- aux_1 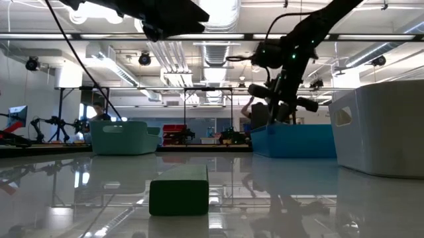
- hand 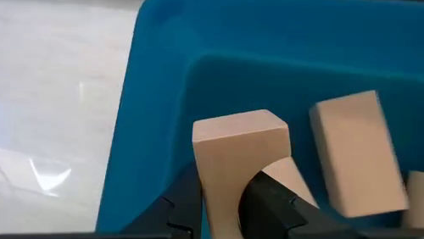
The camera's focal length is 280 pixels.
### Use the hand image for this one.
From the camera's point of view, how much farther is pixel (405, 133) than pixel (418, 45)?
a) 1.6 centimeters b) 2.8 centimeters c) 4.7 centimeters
b

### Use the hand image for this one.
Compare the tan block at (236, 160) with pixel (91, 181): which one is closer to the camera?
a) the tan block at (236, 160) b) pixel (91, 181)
a

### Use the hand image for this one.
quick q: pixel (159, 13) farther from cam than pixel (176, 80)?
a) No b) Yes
a

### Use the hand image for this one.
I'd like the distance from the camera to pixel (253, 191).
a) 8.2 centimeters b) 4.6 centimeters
a

